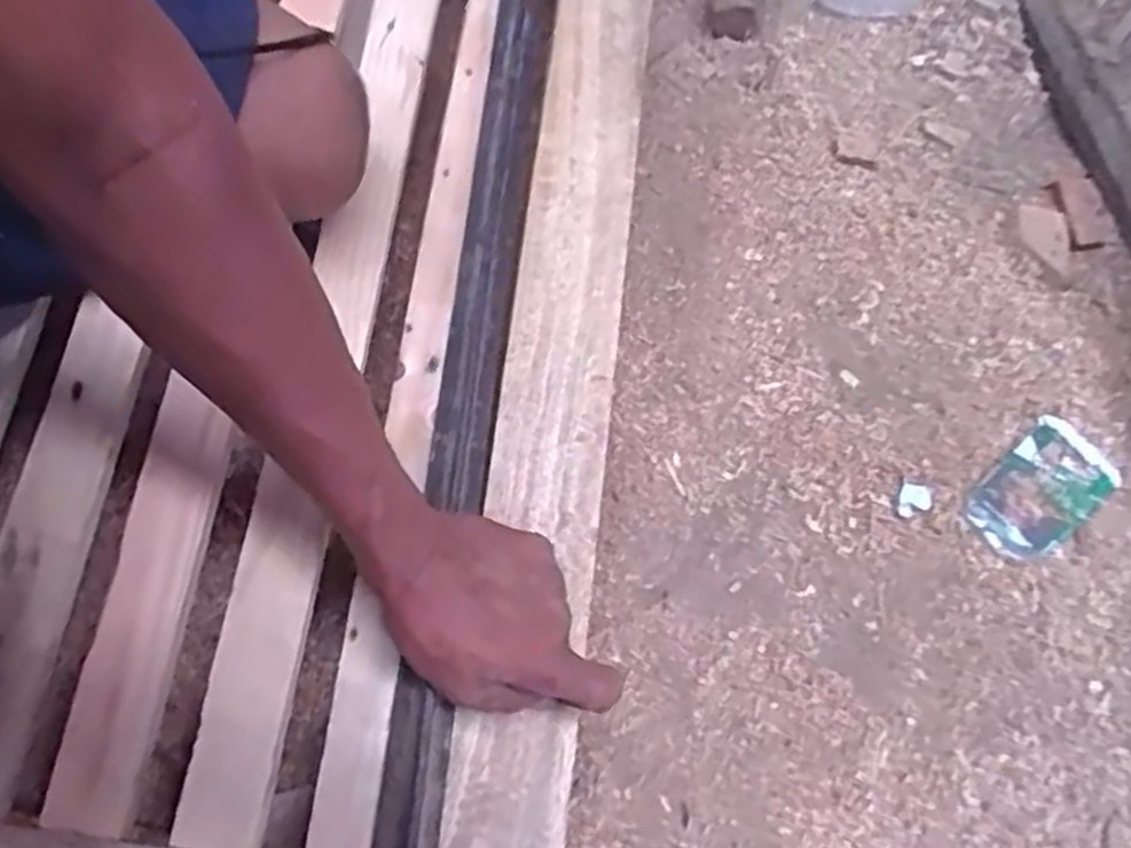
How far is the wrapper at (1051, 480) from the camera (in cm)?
66.2
